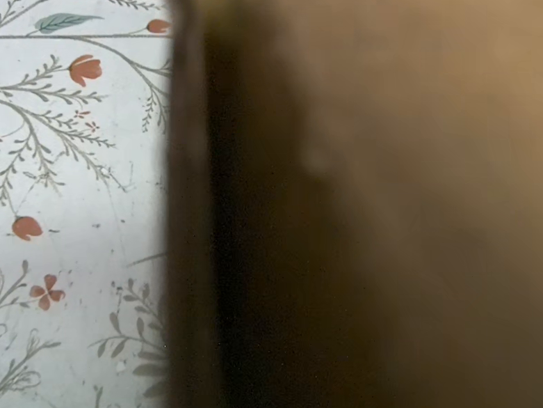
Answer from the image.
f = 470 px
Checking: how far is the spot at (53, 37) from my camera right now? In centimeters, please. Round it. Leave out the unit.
21
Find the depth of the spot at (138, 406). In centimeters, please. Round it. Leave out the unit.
16
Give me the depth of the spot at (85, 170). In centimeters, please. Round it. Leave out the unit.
19
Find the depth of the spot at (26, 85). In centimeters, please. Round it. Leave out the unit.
19
